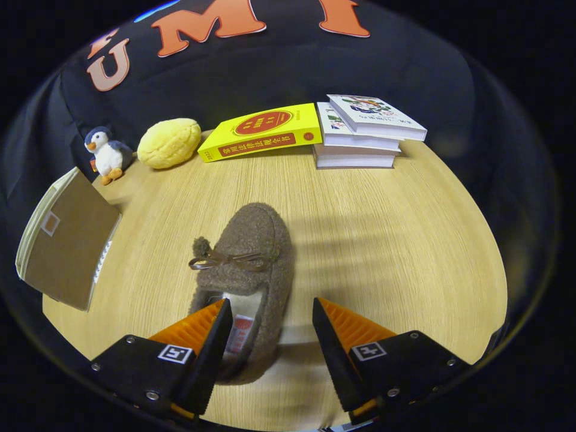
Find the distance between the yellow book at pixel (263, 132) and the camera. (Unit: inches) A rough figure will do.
From the lens, the yellow book at pixel (263, 132) is about 14in away.
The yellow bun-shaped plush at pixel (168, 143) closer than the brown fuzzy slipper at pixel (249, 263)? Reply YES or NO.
NO
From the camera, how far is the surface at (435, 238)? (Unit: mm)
The depth of the surface at (435, 238) is 225mm.
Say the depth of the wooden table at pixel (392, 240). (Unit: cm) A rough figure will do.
The wooden table at pixel (392, 240) has a depth from the camera of 23cm.
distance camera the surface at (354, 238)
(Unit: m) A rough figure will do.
The surface at (354, 238) sits 0.24m from the camera.
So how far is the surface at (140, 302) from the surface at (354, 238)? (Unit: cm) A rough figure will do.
The estimated distance from the surface at (354, 238) to the surface at (140, 302) is 33cm.
